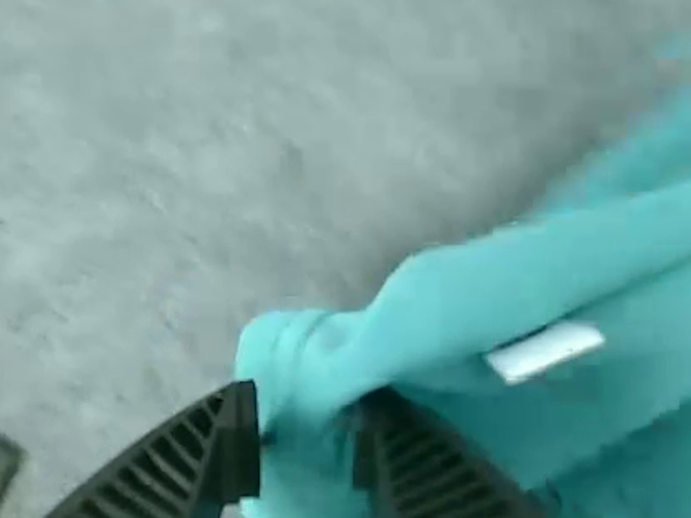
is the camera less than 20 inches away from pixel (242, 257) yes
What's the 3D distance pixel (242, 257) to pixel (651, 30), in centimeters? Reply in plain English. Pixel (242, 257) and pixel (651, 30) sit about 13.7 centimeters from each other.
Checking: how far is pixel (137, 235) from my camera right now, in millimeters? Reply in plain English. Pixel (137, 235) has a depth from the camera of 241 millimeters.
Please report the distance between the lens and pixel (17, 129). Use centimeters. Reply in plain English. Pixel (17, 129) is at a depth of 26.7 centimeters.
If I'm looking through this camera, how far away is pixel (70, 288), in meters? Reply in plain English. Along the camera's viewing axis, pixel (70, 288) is 0.241 meters out.
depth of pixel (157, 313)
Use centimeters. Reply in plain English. The depth of pixel (157, 313) is 23.1 centimeters.
